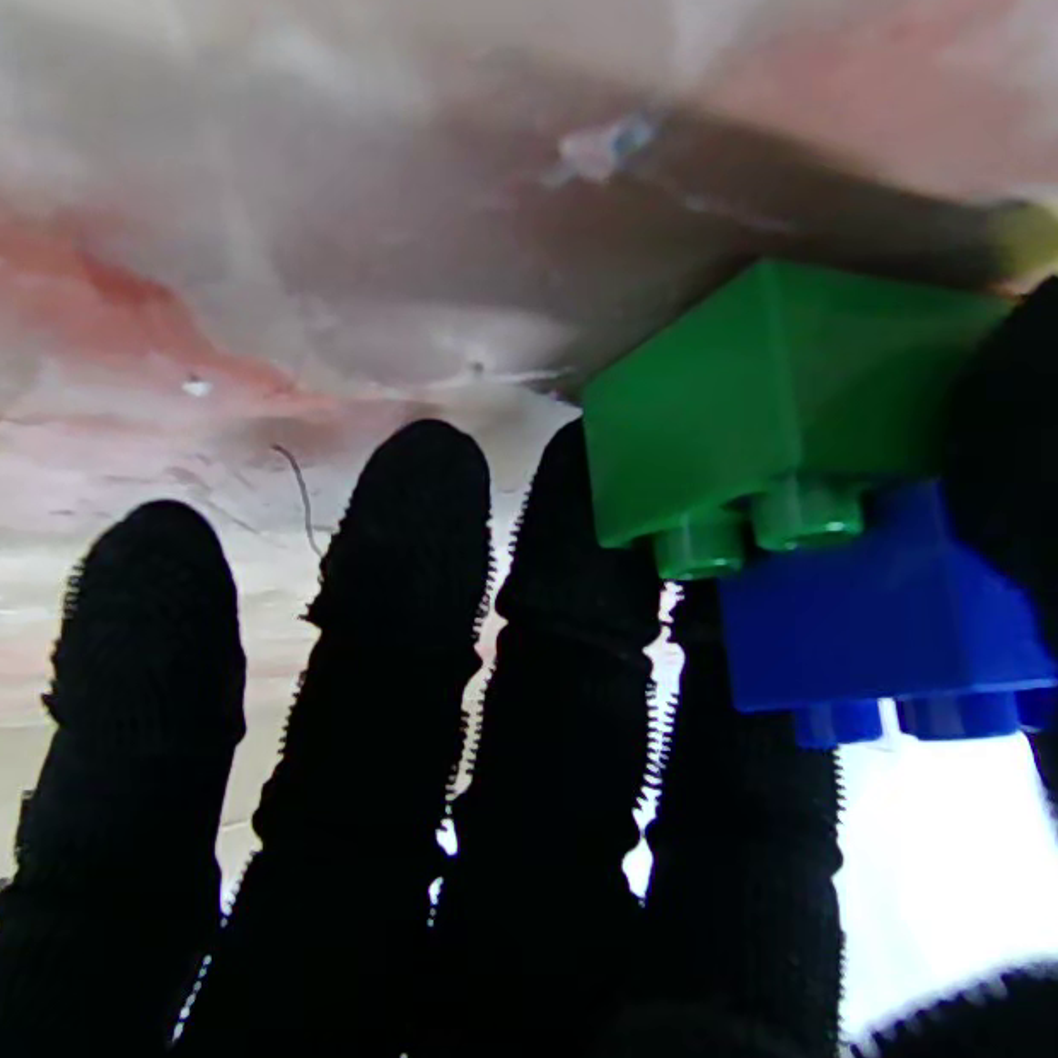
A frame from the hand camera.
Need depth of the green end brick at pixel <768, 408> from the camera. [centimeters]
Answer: 8.1 cm.
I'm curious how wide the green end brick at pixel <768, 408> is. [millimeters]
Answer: 23 mm.
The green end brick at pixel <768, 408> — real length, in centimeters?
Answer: 4.2 cm.
